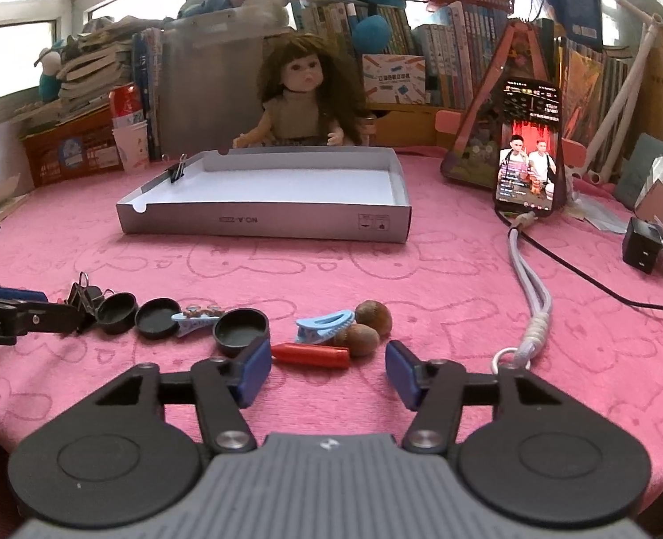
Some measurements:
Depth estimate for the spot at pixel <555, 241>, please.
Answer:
Close to 29.0cm.
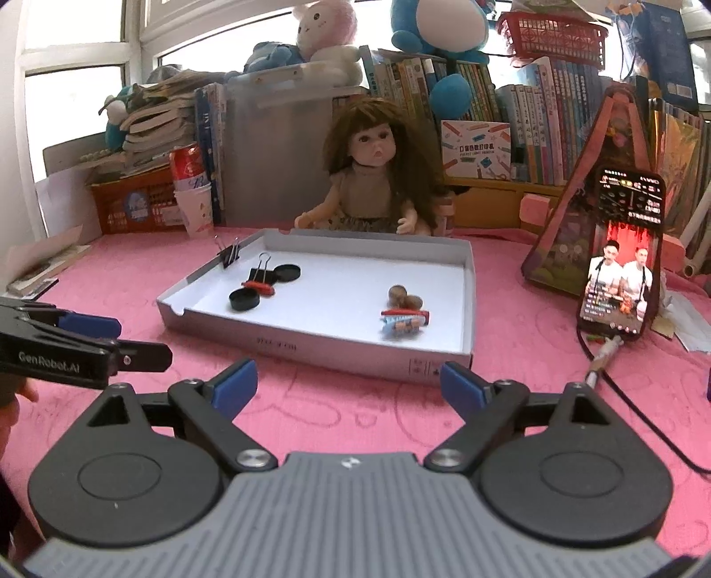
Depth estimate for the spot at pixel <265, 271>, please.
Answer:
Close to 38.6cm.
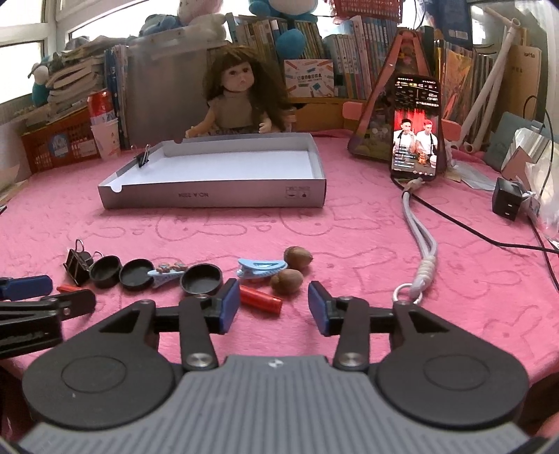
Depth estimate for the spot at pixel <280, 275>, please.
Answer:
Close to 18.4cm.
